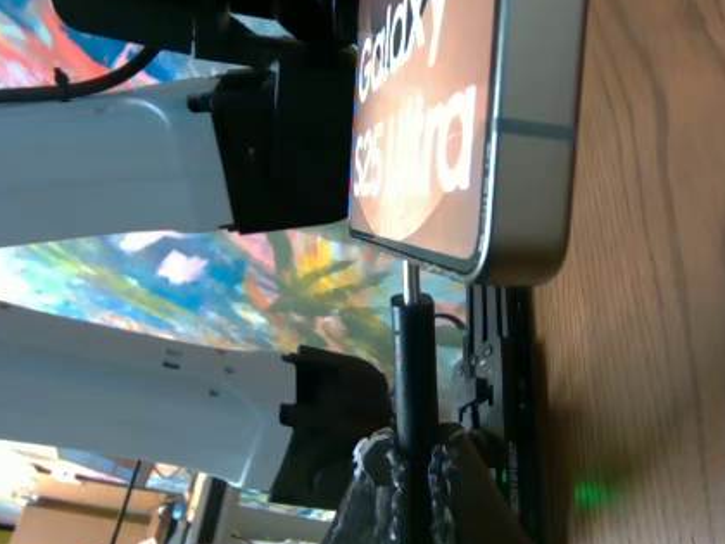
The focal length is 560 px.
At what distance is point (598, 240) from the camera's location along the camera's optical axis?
0.372m

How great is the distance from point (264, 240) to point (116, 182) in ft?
3.185

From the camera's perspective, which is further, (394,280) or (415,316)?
(394,280)

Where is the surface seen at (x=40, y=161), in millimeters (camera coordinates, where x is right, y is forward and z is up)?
(-119, 215, 41)

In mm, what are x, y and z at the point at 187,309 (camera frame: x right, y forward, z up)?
(-434, 1434, -94)

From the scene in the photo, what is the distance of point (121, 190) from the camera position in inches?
8.74

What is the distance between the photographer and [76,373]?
27.3cm

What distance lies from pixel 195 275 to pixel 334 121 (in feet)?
3.814

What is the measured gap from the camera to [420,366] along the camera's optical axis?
9.0cm

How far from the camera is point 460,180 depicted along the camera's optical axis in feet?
0.178

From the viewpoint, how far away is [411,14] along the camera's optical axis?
0.247ft

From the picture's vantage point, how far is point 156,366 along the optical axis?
292 millimetres

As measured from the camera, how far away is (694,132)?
1.031 feet

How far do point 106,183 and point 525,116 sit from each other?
207mm

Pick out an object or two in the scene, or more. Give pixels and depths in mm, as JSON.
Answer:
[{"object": "charger", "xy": [411, 368], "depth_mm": 90}]

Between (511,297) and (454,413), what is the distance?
0.098 m

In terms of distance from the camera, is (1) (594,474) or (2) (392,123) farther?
(1) (594,474)

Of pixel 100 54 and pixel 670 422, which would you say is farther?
pixel 100 54
